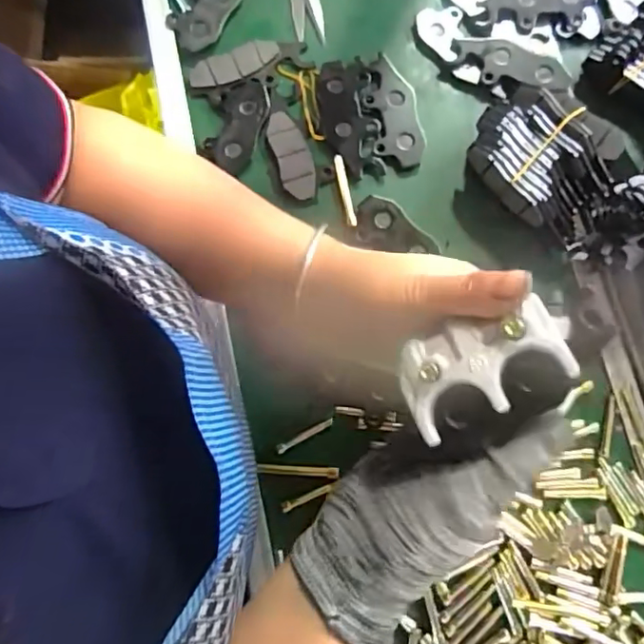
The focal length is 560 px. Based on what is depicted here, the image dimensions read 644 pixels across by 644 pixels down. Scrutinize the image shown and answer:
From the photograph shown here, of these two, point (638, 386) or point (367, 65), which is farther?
point (367, 65)

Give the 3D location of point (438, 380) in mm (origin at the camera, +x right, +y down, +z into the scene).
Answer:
(51, 23, 239)

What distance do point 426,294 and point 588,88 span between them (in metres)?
0.28

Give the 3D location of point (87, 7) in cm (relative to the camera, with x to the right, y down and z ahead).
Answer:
(-60.4, -83.7, 145.9)

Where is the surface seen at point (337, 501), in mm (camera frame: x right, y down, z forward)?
(10, 85, 287)

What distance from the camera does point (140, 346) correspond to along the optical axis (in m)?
0.22

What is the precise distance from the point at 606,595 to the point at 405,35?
42.9cm

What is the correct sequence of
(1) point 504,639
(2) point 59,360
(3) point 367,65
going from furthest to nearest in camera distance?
(3) point 367,65 → (1) point 504,639 → (2) point 59,360

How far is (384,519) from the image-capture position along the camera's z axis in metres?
0.26

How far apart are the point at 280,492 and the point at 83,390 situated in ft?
0.69

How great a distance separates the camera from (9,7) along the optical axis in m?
1.30

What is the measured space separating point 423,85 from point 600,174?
0.15 metres

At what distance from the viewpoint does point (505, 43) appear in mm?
402

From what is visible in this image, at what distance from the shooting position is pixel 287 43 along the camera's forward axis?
0.42 m

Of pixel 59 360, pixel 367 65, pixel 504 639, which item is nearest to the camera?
pixel 59 360

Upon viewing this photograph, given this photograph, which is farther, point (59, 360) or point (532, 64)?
point (532, 64)

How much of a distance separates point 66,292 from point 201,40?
297 mm

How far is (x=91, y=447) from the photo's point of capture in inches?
8.10

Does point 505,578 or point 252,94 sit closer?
point 505,578

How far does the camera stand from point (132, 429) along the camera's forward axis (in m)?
0.21

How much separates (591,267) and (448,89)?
17.6 centimetres

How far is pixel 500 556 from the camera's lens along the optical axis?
0.38m

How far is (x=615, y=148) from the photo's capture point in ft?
1.19
